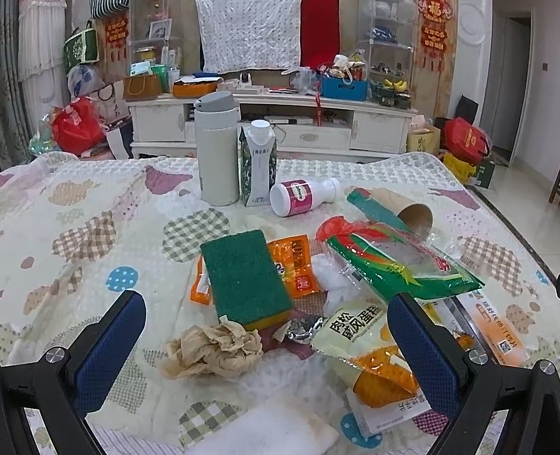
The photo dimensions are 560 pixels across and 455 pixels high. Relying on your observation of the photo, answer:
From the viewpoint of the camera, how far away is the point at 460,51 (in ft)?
5.612

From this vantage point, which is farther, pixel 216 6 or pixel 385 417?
pixel 216 6

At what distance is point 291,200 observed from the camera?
41.3 cm

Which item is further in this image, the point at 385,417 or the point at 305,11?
the point at 305,11

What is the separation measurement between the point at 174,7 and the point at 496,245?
2.360 metres

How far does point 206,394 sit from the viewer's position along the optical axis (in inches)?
7.84

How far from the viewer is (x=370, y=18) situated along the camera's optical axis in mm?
1520

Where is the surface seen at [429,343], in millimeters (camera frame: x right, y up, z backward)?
(47, -37, -77)

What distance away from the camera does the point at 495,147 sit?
291.3 centimetres

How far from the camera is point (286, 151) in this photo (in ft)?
6.125

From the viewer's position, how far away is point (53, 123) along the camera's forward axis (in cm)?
163.6

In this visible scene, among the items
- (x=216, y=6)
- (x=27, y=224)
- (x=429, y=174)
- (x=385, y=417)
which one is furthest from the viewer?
(x=216, y=6)

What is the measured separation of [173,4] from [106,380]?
2.383 m

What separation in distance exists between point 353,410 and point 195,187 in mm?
424

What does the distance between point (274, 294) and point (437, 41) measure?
7.733ft

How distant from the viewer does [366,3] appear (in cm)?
152.0

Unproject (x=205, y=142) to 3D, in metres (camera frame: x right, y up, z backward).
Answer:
(-0.109, 0.124, -0.404)

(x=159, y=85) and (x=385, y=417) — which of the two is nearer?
(x=385, y=417)

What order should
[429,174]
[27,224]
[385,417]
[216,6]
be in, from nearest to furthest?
1. [385,417]
2. [27,224]
3. [429,174]
4. [216,6]

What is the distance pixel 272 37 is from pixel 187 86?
2.417 ft

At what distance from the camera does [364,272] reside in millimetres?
212

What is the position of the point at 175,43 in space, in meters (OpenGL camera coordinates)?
(-0.774, 1.385, -1.764)

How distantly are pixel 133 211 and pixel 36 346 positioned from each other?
271 millimetres
